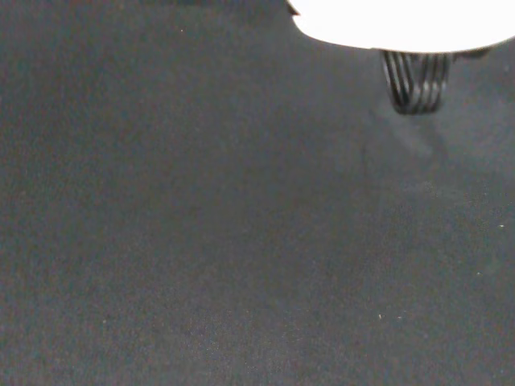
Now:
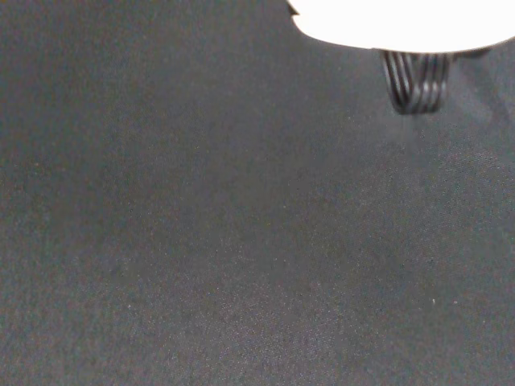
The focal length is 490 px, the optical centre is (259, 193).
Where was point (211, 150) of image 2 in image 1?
[182, 180]
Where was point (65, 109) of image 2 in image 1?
[52, 144]
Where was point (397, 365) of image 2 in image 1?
[347, 374]
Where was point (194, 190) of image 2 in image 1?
[166, 216]
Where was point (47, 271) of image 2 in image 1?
[32, 289]
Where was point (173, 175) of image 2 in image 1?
[148, 203]
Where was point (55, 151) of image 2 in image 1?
[42, 181]
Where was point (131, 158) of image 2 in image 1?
[110, 188]
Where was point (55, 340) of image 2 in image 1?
[39, 352]
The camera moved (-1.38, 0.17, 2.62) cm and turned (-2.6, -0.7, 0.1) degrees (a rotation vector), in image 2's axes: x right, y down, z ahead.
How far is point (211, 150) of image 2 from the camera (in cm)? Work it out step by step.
In image 1: (182, 180)
Lens distortion: small
With the camera's turn undone = (182, 180) rotated by (2.6, 0.7, -0.1) degrees = (188, 158)
Shift in x = 188 − 211 = -23 px
Pixels from centre = 188 − 259 = -71 px
Depth = (focal length × move right − pixels from centre × move ahead) / shift = (490 × (-1.38) − (-71) × 2.62) / (-23) = (-676.2 − (-186.02)) / (-23) = -490.18 / (-23) = 21.3 cm
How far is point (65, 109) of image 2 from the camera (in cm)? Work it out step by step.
In image 1: (52, 144)
Lens distortion: small
With the camera's turn undone = (52, 144) rotated by (2.6, 0.7, -0.1) degrees = (58, 122)
Shift in y = 122 − 109 = 13 px
Pixels from centre = 122 − 193 = -71 px
Depth = (focal length × move down − pixels from centre × move ahead) / shift = (490 × 0.17 − (-71) × 2.62) / 13 = (83.3 − (-186.02)) / 13 = 269.32 / 13 = 20.7 cm
